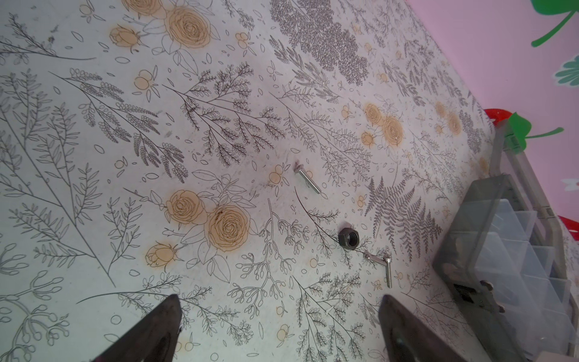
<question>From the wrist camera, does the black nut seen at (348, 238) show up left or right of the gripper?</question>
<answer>Pretty sure it's right.</answer>
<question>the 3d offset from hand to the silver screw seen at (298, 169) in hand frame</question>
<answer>Move the gripper 0.017 metres to the right, 0.007 metres up and 0.138 metres forward.</answer>
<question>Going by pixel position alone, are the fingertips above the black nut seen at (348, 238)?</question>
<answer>No.</answer>
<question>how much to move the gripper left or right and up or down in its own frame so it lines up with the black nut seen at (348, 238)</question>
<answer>The alignment correction needed for the black nut seen at (348, 238) in the gripper's own frame is 0.076 metres to the right and 0.068 metres down.</answer>
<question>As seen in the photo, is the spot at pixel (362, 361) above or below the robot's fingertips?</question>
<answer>In the photo, the spot at pixel (362, 361) is below the robot's fingertips.</answer>
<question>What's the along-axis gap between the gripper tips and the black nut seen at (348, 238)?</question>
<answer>Roughly 0.123 metres ahead of the tips.</answer>
